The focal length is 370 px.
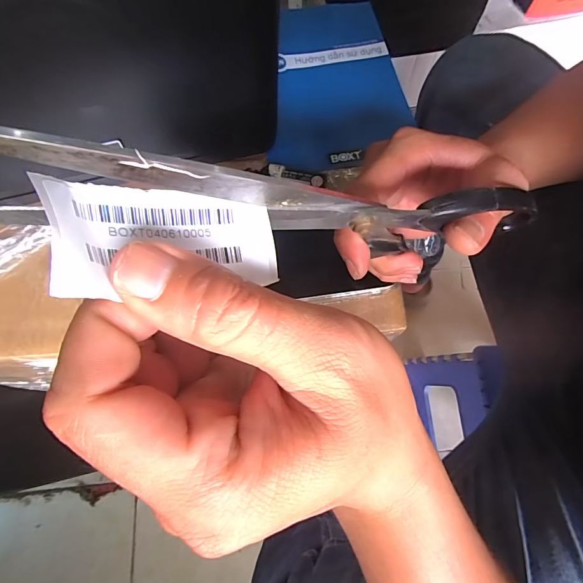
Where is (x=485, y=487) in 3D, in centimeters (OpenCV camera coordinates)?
(17.9, 18.0, 33.8)

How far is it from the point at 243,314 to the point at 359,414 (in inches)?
1.68

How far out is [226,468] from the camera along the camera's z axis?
0.279 ft

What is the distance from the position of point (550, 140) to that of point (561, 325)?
0.242 meters

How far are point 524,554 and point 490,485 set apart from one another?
0.197 ft

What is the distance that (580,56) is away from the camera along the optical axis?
68.7cm

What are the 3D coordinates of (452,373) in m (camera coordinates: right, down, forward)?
(0.275, 0.140, 0.624)

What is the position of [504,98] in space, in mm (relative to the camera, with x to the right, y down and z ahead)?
(215, -196, 371)

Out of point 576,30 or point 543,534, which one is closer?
point 543,534

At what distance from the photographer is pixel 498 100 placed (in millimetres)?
373

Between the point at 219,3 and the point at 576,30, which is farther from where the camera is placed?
the point at 576,30

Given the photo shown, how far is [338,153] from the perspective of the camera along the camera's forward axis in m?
0.328

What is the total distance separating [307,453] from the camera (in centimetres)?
9.2

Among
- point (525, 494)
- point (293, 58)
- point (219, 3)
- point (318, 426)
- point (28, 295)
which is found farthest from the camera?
point (293, 58)

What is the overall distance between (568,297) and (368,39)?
348 millimetres

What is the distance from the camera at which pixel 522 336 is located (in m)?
0.428

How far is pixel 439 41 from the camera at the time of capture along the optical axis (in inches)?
21.26

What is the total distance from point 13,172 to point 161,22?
16.3 centimetres

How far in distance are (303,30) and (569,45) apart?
0.609 meters

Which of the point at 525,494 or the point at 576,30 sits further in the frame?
the point at 576,30

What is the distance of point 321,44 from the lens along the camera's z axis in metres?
0.375

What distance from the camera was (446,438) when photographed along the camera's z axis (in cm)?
76.6

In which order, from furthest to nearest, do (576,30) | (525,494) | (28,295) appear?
(576,30), (525,494), (28,295)
